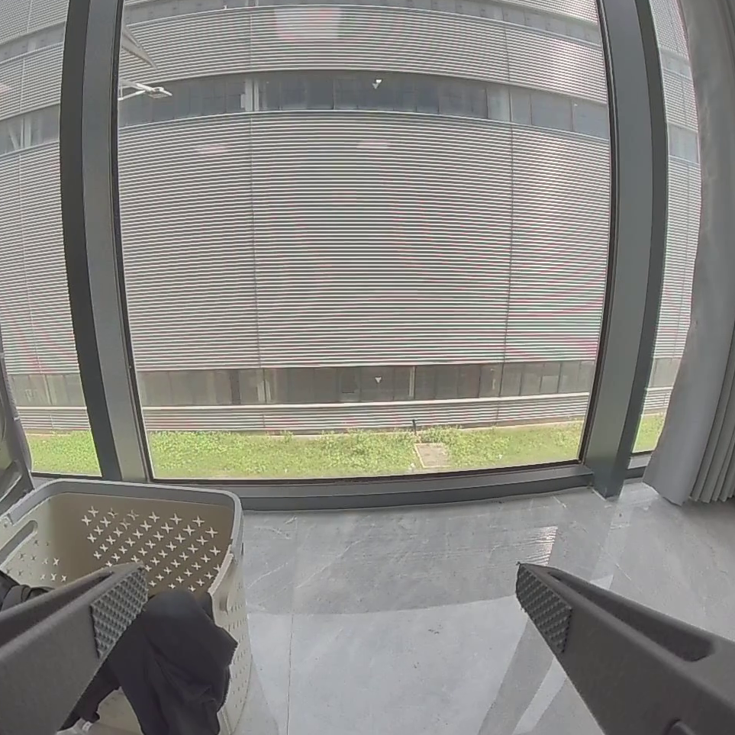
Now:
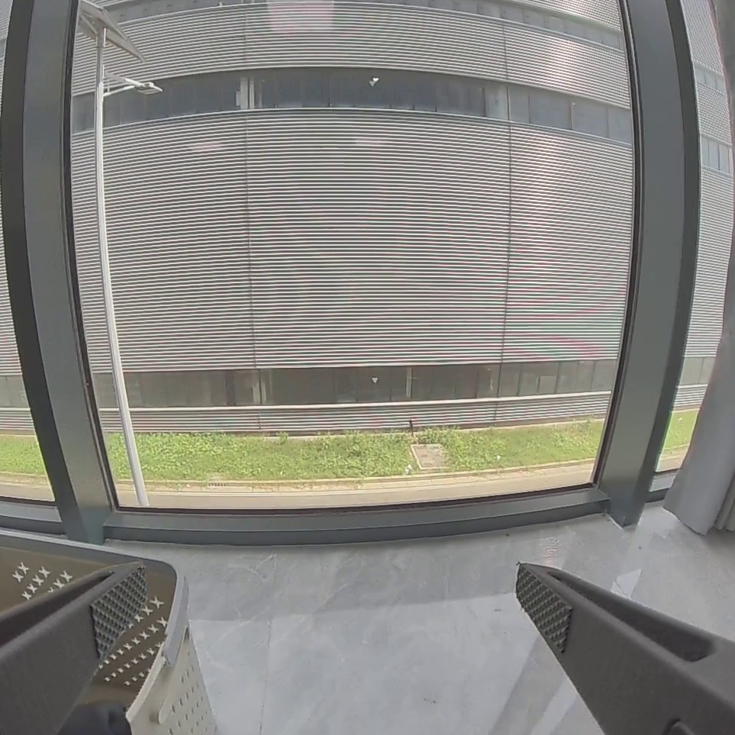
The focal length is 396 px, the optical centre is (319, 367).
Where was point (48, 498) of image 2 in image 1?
[90, 472]
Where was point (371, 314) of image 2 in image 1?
[379, 307]
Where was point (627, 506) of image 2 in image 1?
[608, 479]
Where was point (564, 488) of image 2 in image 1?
[552, 463]
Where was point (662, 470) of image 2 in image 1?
[638, 451]
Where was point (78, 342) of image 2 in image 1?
[123, 330]
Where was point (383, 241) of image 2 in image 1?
[390, 245]
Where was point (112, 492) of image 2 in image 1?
[148, 471]
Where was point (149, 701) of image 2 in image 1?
[221, 586]
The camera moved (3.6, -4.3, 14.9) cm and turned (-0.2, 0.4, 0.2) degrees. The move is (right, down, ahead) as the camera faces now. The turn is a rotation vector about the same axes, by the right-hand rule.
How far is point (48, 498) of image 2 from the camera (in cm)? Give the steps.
Match in image 1: (90, 472)
Lens distortion: too large to triangulate
Depth ≈ 101.0 cm
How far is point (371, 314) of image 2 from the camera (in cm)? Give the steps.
Match in image 1: (379, 307)
Lens distortion: small
Without the rotation = (379, 307) rotated by (0.2, -0.4, -0.2) degrees = (376, 305)
Disparity in y = 305 - 314 = -9 px, too small to triangulate
Depth ≈ 89.8 cm
